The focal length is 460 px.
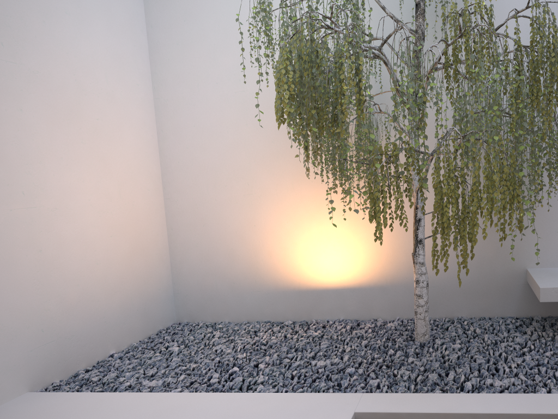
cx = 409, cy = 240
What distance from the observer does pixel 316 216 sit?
3993 mm

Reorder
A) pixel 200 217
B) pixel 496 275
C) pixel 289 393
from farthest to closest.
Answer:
pixel 200 217, pixel 496 275, pixel 289 393

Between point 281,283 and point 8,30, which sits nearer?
point 8,30

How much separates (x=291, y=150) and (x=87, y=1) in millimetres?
1767

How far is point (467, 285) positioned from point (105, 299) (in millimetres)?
2822

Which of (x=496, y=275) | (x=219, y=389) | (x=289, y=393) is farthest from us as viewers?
(x=496, y=275)

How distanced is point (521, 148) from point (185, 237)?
3.18m

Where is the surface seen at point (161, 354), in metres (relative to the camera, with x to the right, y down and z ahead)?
(-1.85, 0.87, 3.47)

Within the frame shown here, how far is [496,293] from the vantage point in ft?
12.8

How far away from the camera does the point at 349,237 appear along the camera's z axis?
398 cm

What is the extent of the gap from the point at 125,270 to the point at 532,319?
333 centimetres

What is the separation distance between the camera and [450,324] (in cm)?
377

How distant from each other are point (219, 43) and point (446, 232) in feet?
9.66

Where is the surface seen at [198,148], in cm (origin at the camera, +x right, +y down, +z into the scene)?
(-187, -81, 404)

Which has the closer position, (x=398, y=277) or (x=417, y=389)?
(x=417, y=389)

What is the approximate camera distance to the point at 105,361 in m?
3.35

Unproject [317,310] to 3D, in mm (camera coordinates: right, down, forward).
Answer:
(-800, 623, 4104)

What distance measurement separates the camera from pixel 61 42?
10.2 ft

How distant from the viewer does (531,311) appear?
12.7 ft

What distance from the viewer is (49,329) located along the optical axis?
9.80ft

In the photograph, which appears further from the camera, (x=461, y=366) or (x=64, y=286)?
(x=64, y=286)

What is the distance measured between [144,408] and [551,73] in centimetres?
286

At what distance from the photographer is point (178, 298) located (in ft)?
13.9
